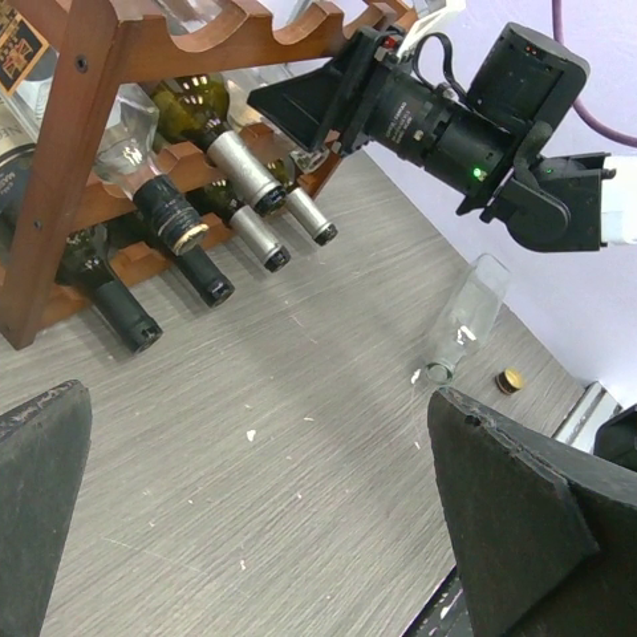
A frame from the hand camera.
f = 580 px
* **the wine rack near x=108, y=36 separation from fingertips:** 0.191m
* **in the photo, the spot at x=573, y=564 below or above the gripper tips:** below
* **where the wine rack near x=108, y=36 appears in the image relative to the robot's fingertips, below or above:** above
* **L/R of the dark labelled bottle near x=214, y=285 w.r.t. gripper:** left
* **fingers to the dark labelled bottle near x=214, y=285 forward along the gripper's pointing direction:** 0.268m
